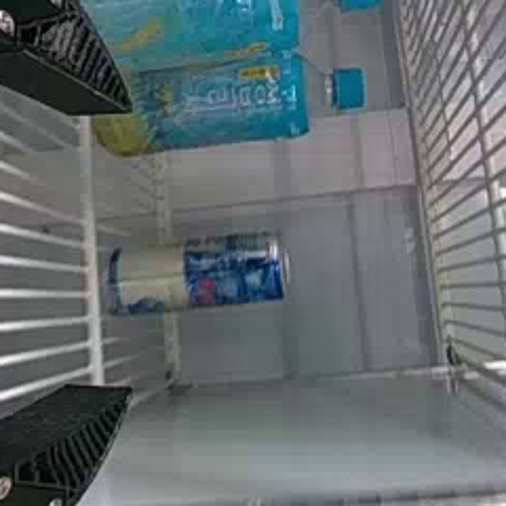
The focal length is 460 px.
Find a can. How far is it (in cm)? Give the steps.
Location: (213, 270)
Endpoints: (106, 282), (285, 264)
Size in the image = sqrt((285 - 106)^2 + (282 - 264)^2) = 180 px
Actual size: about 12.7 cm
Depth = focal length * actual size / size in the image = 460 * 12.7 / 180 = 32.5 cm
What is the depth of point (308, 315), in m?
0.488
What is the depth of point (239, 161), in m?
0.498
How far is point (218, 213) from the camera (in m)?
0.498
